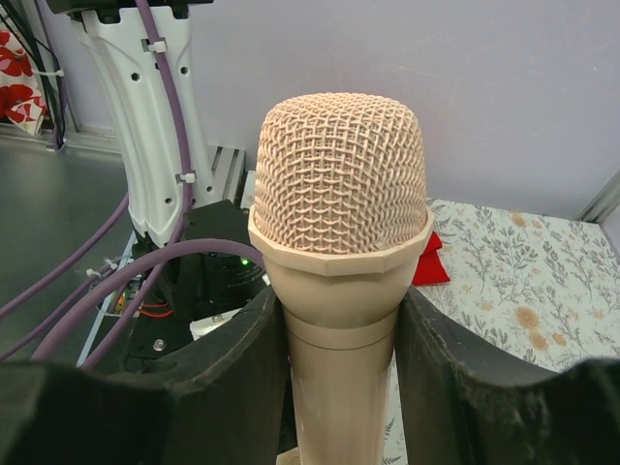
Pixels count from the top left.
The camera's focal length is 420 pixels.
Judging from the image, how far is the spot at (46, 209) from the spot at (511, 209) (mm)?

~831 mm

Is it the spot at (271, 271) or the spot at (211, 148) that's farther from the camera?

The spot at (211, 148)

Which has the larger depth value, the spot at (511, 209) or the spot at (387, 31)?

The spot at (511, 209)

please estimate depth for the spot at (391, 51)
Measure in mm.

~628 mm

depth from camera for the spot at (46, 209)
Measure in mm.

~633 mm

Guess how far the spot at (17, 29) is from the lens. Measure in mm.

~612 mm

